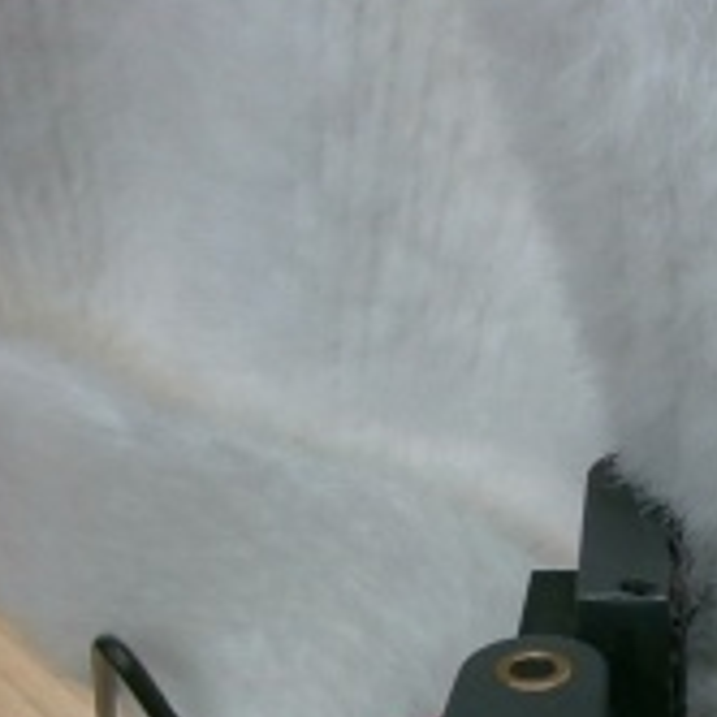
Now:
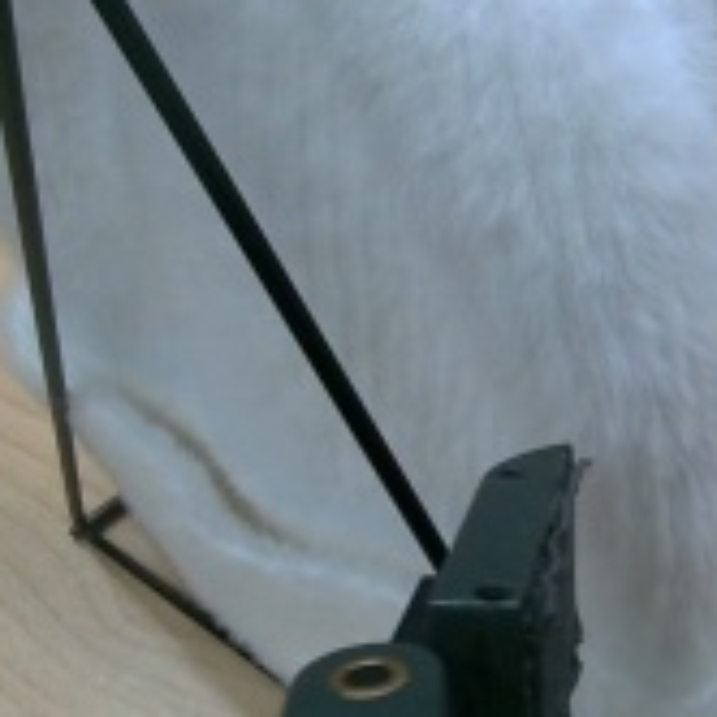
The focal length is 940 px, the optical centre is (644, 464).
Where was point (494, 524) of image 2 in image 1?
on the gripper
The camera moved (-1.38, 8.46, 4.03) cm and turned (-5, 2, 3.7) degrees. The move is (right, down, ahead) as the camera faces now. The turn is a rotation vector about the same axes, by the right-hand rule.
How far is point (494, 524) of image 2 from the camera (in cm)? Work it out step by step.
Match in image 1: it moves with the camera, so can't triangulate
Estimated depth ~ 8.3 cm
